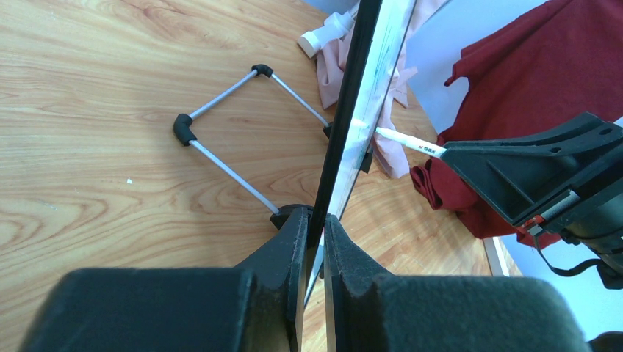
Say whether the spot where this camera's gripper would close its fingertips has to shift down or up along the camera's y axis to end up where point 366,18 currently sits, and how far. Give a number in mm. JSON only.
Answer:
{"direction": "up", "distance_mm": 63}

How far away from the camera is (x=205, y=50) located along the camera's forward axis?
29.4 cm

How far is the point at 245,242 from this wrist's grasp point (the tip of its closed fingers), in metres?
0.095

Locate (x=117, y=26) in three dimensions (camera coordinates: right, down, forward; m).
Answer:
(-0.149, -0.115, 0.234)

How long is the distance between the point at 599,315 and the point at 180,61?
960 mm

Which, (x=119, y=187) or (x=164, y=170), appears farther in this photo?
(x=164, y=170)

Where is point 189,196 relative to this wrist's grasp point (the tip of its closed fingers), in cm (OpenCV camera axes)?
(-8.4, -0.7, 6.1)

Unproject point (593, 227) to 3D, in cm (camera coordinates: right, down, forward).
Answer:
(21.6, 3.8, 24.5)

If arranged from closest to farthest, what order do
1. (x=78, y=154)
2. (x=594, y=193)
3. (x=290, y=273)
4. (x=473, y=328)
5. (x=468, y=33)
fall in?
(x=473, y=328) < (x=290, y=273) < (x=78, y=154) < (x=594, y=193) < (x=468, y=33)

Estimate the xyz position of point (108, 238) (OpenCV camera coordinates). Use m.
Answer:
(-0.109, 0.031, 0.164)

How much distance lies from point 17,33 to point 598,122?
399 millimetres

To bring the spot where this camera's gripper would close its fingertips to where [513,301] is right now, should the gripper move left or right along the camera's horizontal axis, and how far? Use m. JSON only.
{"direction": "right", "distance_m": 0.021}

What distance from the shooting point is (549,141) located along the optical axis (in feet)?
0.847

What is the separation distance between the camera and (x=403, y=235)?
402mm

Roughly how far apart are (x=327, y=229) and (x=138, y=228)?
12.1 cm

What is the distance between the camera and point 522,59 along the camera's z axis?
617 mm

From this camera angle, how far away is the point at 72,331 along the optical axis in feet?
0.100

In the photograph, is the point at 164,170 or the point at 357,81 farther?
the point at 164,170

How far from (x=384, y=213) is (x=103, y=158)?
0.301m

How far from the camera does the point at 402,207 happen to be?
0.441 meters

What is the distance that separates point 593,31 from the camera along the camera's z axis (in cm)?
52.4

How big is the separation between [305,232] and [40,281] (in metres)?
0.122

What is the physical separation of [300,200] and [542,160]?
19.9cm

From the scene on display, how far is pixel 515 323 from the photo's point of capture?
1.23 inches

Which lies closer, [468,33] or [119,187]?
[119,187]

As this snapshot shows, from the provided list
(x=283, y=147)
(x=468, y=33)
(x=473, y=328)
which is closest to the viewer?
(x=473, y=328)

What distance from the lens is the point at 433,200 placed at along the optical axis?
1.702ft
